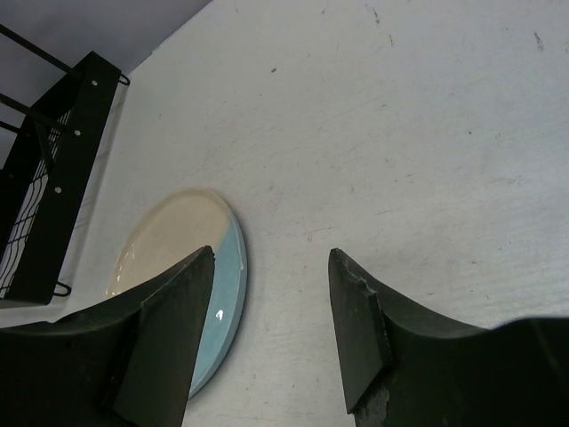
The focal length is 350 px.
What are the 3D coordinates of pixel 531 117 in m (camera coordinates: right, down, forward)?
(0.139, -0.057, 0.195)

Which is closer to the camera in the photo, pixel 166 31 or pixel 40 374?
pixel 40 374

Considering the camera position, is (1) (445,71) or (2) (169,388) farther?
(1) (445,71)

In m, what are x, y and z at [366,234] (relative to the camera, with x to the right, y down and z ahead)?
(0.055, 0.010, 0.233)

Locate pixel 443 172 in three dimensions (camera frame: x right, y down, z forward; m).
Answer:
(0.098, -0.029, 0.215)

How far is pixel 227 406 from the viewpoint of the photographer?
254mm

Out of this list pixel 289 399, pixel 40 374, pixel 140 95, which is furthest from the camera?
pixel 140 95

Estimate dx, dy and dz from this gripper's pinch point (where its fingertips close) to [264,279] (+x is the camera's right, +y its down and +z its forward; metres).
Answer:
(-0.010, 0.031, 0.124)

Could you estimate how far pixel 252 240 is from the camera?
29.5 cm

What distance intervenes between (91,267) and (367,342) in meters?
0.473

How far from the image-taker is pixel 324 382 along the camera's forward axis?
216mm

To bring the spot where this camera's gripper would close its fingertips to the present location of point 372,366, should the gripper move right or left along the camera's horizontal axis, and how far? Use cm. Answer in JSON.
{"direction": "right", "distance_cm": 2.6}

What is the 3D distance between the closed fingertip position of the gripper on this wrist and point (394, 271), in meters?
0.098

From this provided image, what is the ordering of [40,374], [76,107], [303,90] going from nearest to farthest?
1. [40,374]
2. [303,90]
3. [76,107]

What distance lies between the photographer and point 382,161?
24.4 centimetres

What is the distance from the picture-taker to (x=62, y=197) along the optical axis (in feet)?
1.550

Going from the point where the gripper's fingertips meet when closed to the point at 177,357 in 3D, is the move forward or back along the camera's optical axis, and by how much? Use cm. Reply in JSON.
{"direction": "back", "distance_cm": 4.8}

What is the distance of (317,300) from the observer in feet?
0.782

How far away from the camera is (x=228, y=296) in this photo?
280 mm

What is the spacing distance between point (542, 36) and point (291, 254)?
211mm

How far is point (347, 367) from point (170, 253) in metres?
0.276

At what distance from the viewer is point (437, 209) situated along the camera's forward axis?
210mm

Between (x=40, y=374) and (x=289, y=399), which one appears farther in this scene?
(x=289, y=399)

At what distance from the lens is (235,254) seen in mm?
292

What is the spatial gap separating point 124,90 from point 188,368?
0.629 m

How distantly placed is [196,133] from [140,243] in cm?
14.3

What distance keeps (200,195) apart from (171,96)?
221mm
